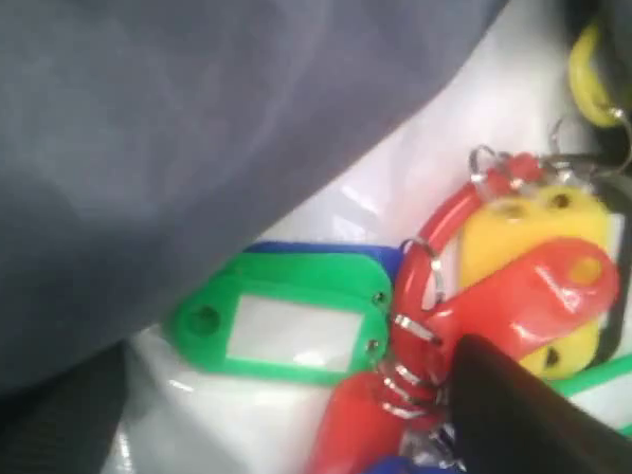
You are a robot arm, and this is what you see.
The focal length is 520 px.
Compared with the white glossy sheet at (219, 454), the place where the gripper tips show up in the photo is higher.
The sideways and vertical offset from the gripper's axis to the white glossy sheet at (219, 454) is 1.4 cm left and 0.4 cm down.
